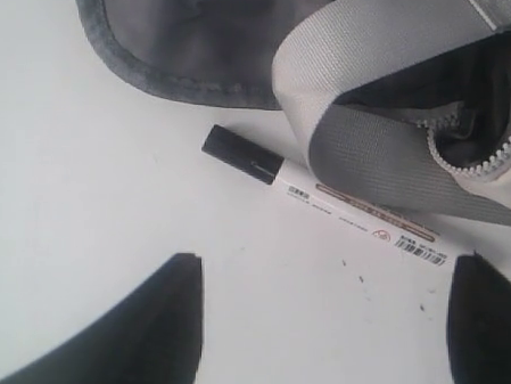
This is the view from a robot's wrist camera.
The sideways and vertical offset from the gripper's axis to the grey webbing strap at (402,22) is 2.6 centimetres right and 4.0 centimetres up.
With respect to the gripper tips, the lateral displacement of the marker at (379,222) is 2.2 centimetres right.
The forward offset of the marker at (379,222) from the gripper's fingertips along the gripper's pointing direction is 11.8 centimetres.
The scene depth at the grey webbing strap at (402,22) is 20.5 centimetres.
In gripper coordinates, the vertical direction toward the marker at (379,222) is down.
